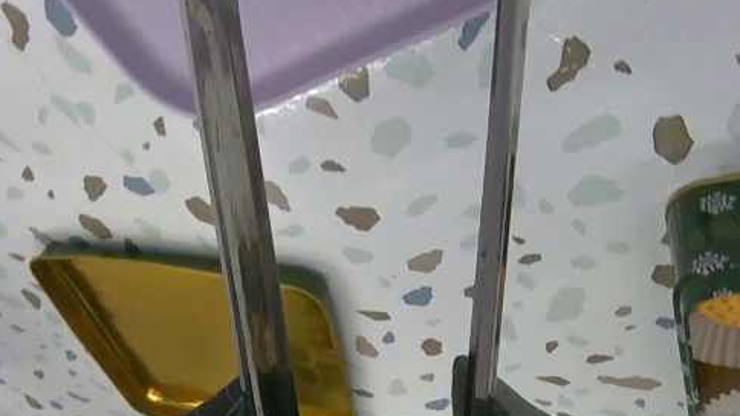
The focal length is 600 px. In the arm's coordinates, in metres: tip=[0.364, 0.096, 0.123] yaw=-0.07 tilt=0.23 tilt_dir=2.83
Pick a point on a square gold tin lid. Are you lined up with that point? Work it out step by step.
Square gold tin lid: at (150, 317)
Where the gripper would land: (439, 126)
Gap right in the image ≈ -0.169 m
Gap up in the image ≈ -0.159 m
Image right, in the arm's axes = (cos(yaw), sin(yaw)) = (cos(-0.07), sin(-0.07)) = (0.998, -0.070)
Image up, in the arm's axes = (-sin(yaw), cos(yaw)) = (0.070, 0.998)
Move = gap right × image right + gap up × image up = -0.169 × (0.998, -0.070) + (-0.159) × (0.070, 0.998) = (-0.180, -0.147) m
New position = tip + move = (0.364, 0.096) + (-0.180, -0.147) = (0.184, -0.051) m
Distance to move = √((-0.180)² + (-0.147)²) = 0.232 m
Lined up (within 0.02 m)? 0.232 ≥ 0.02, so no
